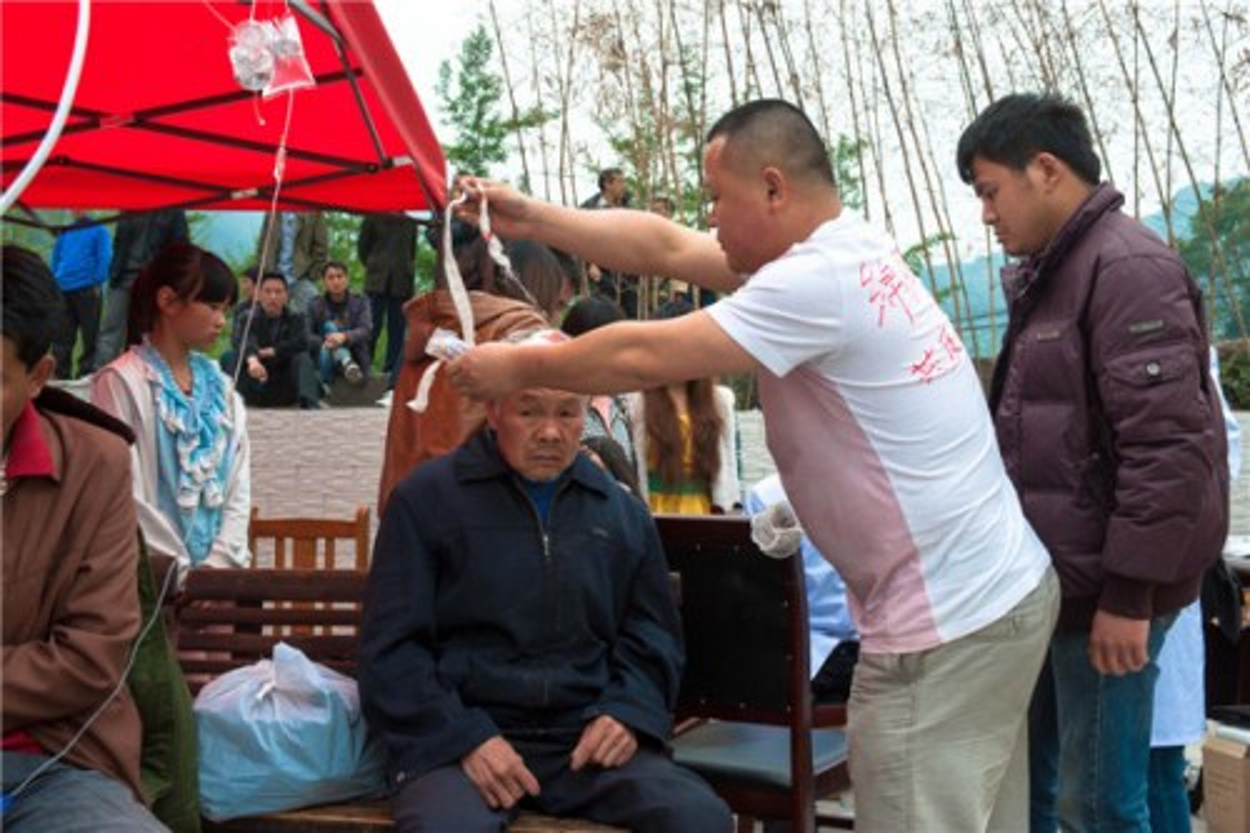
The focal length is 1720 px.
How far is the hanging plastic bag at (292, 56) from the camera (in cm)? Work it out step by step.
Edges: (289, 15), (289, 92)
Actual span: about 12.8 cm
Span in the image = 92 - 15 = 77 px
Distance from the camera = focal length * actual span / span in the image = 1720 * 12.8 / 77 = 285.9 cm
